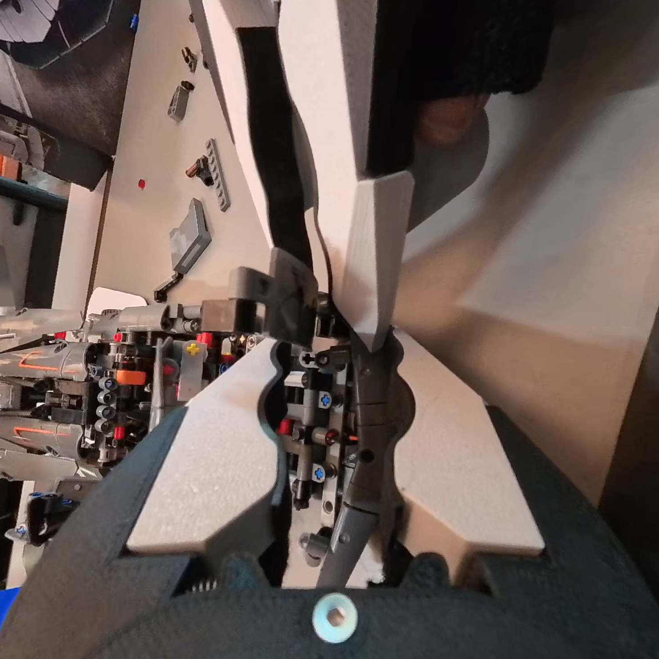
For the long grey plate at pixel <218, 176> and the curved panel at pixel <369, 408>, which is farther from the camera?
the long grey plate
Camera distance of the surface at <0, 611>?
42.4 cm
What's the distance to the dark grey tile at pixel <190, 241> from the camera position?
27.2 cm
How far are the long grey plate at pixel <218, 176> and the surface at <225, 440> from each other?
23.8 cm
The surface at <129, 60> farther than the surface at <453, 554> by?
38.2 cm
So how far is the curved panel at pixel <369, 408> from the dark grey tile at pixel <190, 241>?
20.5 cm
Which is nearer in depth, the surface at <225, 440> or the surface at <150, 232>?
the surface at <225, 440>
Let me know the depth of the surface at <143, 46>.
42.1 cm
